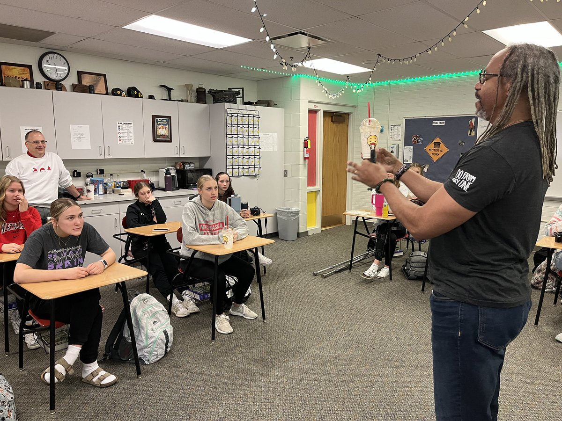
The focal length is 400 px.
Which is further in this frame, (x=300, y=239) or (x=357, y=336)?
(x=300, y=239)

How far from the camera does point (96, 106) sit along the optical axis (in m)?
4.98

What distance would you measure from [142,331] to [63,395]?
1.90 feet

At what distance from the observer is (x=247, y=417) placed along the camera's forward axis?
225cm

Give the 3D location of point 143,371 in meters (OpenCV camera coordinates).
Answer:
(-0.93, 1.08, 2.71)

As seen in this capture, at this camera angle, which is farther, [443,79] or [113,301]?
[443,79]

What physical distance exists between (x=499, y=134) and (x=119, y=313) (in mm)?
3453

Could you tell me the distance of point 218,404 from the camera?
2361 millimetres

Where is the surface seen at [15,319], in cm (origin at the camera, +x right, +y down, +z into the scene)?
(-214, 88, 324)

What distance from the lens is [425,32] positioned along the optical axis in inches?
159

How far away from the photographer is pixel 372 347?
308 centimetres

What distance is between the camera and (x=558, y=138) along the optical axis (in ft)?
18.4

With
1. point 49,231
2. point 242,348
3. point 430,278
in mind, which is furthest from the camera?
point 242,348

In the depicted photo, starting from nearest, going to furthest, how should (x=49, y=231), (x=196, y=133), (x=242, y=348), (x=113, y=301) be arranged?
(x=49, y=231)
(x=242, y=348)
(x=113, y=301)
(x=196, y=133)

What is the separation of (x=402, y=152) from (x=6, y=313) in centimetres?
648

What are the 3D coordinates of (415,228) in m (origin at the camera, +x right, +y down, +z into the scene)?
(0.41, 0.06, 1.22)

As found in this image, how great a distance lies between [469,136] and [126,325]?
6013 mm

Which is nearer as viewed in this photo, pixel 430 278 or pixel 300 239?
pixel 430 278

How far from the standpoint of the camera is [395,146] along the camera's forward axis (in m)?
7.52

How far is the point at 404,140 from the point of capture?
7383mm

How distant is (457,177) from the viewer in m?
1.17

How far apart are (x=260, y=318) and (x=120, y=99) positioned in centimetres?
347

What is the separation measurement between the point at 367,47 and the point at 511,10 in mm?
1656
